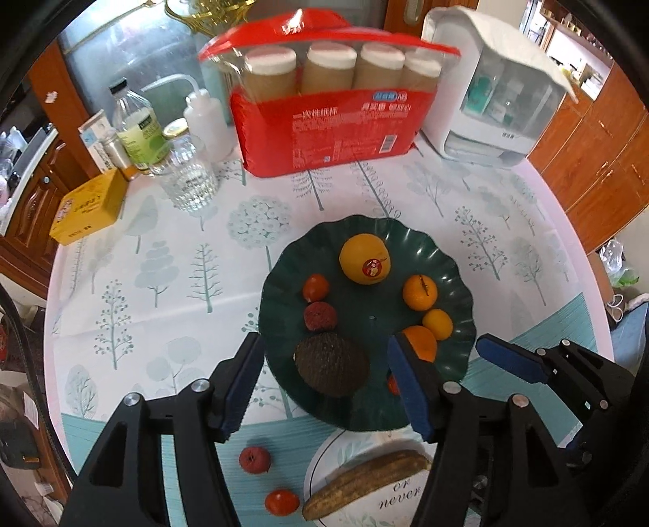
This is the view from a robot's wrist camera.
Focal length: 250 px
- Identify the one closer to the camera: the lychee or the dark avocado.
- the dark avocado
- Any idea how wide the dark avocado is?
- 7.2cm
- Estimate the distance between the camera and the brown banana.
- 17.7cm
